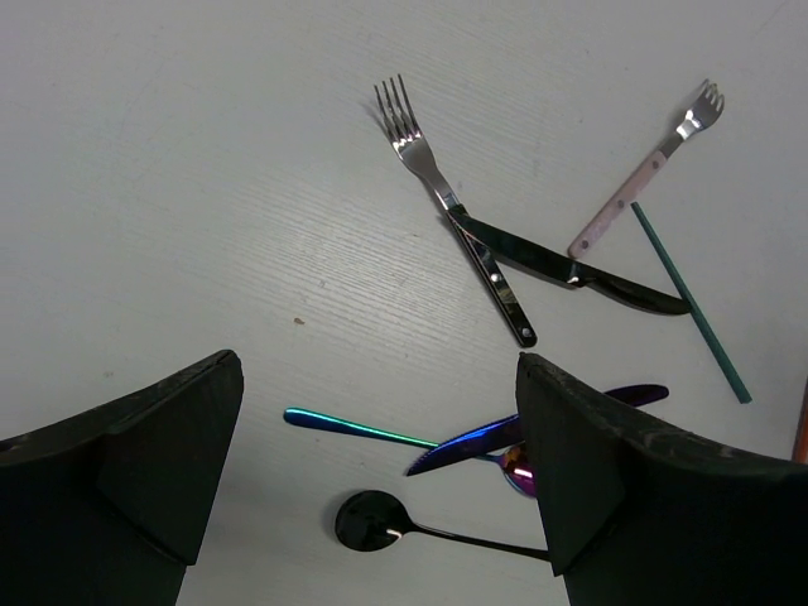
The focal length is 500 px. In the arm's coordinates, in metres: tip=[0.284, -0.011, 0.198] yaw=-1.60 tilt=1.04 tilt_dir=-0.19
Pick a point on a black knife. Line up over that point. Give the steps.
Black knife: at (539, 259)
Going straight down, the gripper lands at: (314, 369)
Error right in the image ~ 0.161 m
Error up in the image ~ 0.082 m
Image right, in the arm's axes = (cos(yaw), sin(yaw)) = (cos(-1.60), sin(-1.60)) = (-0.029, -1.000)
Image up, in the arm's axes = (-sin(yaw), cos(yaw)) = (1.000, -0.029)
Move = error right * image right + error up * image up = 0.161 * (-0.029, -1.000) + 0.082 * (1.000, -0.029) = (0.077, -0.163) m
Goal = tip + move = (0.284, -0.011) + (0.077, -0.163) = (0.361, -0.174) m
Distance to move = sqrt(0.077**2 + (-0.163)**2) = 0.180 m
Lined up before moving (within 0.02 m)? 0.180 >= 0.02, so no
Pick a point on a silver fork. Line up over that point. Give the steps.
Silver fork: at (705, 110)
Going straight down, the gripper lands at: (314, 369)
Error right in the image ~ 0.314 m
Error up in the image ~ 0.216 m
Image right, in the arm's axes = (cos(yaw), sin(yaw)) = (cos(-1.60), sin(-1.60)) = (-0.029, -1.000)
Image up, in the arm's axes = (-sin(yaw), cos(yaw)) = (1.000, -0.029)
Move = error right * image right + error up * image up = 0.314 * (-0.029, -1.000) + 0.216 * (1.000, -0.029) = (0.207, -0.320) m
Goal = tip + move = (0.284, -0.011) + (0.207, -0.320) = (0.491, -0.331) m
Distance to move = sqrt(0.207**2 + (-0.320)**2) = 0.381 m
Lined up before moving (within 0.02 m)? 0.381 >= 0.02, so no
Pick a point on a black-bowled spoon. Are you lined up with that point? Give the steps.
Black-bowled spoon: at (371, 520)
Going straight down, the gripper lands at: (314, 369)
Error right in the image ~ 0.038 m
Error up in the image ~ -0.096 m
Image right, in the arm's axes = (cos(yaw), sin(yaw)) = (cos(-1.60), sin(-1.60)) = (-0.029, -1.000)
Image up, in the arm's axes = (-sin(yaw), cos(yaw)) = (1.000, -0.029)
Move = error right * image right + error up * image up = 0.038 * (-0.029, -1.000) + (-0.096) * (1.000, -0.029) = (-0.097, -0.035) m
Goal = tip + move = (0.284, -0.011) + (-0.097, -0.035) = (0.187, -0.046) m
Distance to move = sqrt((-0.097)**2 + (-0.035)**2) = 0.103 m
Lined up (within 0.02 m)? 0.103 >= 0.02, so no
